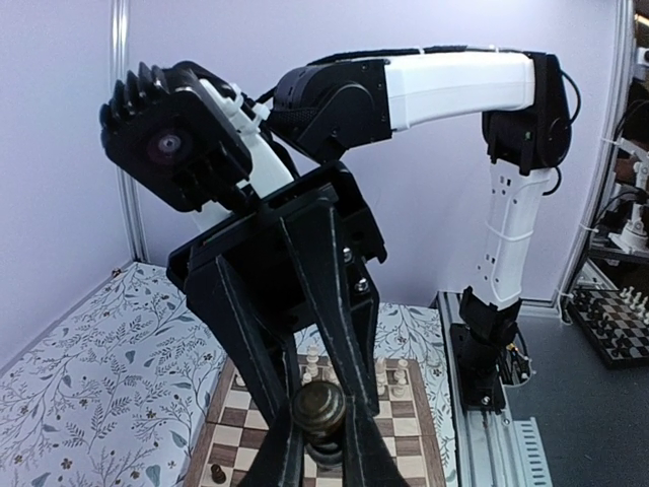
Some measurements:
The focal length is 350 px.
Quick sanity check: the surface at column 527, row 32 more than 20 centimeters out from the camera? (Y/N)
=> Y
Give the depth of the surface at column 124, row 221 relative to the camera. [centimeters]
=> 75.4 centimeters
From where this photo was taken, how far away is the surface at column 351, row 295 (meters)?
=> 0.155 meters
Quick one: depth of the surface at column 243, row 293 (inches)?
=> 5.3 inches
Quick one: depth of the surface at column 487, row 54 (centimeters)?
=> 25.4 centimeters
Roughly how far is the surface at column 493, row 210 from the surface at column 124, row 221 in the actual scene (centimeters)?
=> 78.4 centimeters
